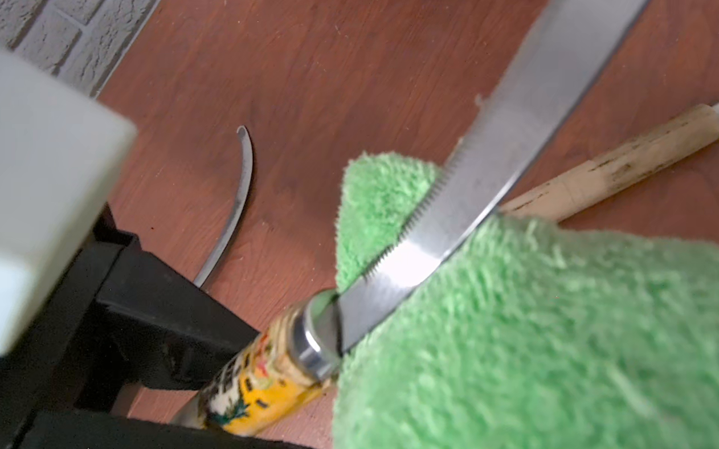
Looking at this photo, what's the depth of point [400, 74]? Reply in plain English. Point [400, 74] sits 31.7 cm from the camera.
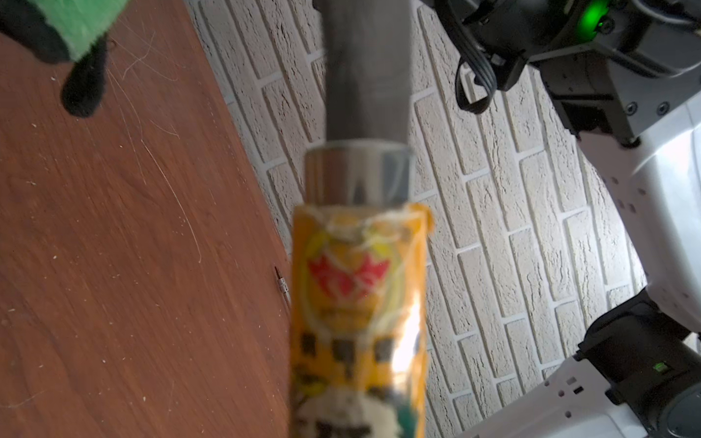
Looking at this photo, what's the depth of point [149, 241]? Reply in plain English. Point [149, 241] sits 26.7 cm from the camera.
